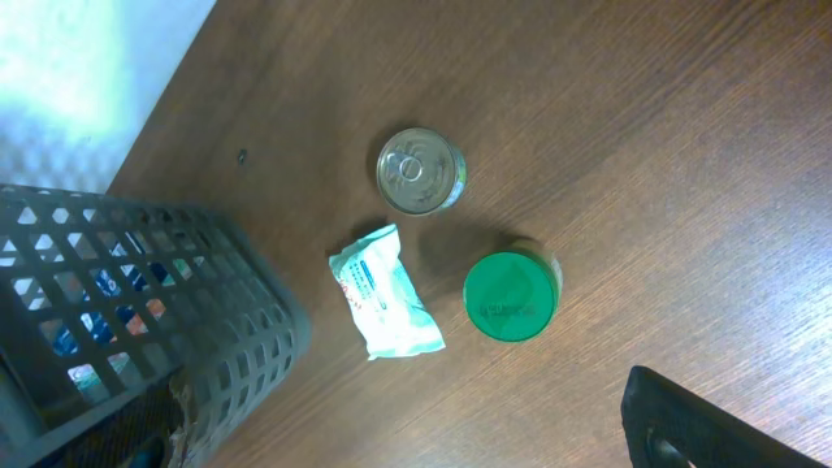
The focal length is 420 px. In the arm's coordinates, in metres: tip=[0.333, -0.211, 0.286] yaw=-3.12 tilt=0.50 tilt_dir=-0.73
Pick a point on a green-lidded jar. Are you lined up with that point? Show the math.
Green-lidded jar: at (512, 287)
Where the gripper would land: (528, 257)
Offset right in the image ≈ -0.009 m
Offset up in the image ≈ -0.023 m
Image right, in the arm's axes = (cos(yaw), sin(yaw)) = (cos(-3.12), sin(-3.12)) = (-1.000, -0.022)
Image up, in the arm's axes = (-sin(yaw), cos(yaw)) = (0.022, -1.000)
Move = offset right * image right + offset up * image up = -0.009 * (-1.000, -0.022) + (-0.023) * (0.022, -1.000) = (0.008, 0.023) m
Target = tip + move = (0.333, -0.211) + (0.008, 0.023) = (0.341, -0.188) m
Length of the move = sqrt(0.008^2 + 0.023^2) = 0.024 m
Lined up (within 0.02 m)? 0.024 >= 0.02, so no
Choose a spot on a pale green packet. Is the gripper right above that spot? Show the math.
Pale green packet: at (394, 320)
Where the gripper would land: (528, 257)
Offset right in the image ≈ -0.121 m
Offset up in the image ≈ -0.071 m
Image right, in the arm's axes = (cos(yaw), sin(yaw)) = (cos(-3.12), sin(-3.12)) = (-1.000, -0.022)
Image up, in the arm's axes = (-sin(yaw), cos(yaw)) = (0.022, -1.000)
Move = offset right * image right + offset up * image up = -0.121 * (-1.000, -0.022) + (-0.071) * (0.022, -1.000) = (0.119, 0.074) m
Target = tip + move = (0.333, -0.211) + (0.119, 0.074) = (0.452, -0.137) m
Length of the move = sqrt(0.119^2 + 0.074^2) = 0.140 m
Lined up (within 0.02 m)? 0.140 >= 0.02, so no
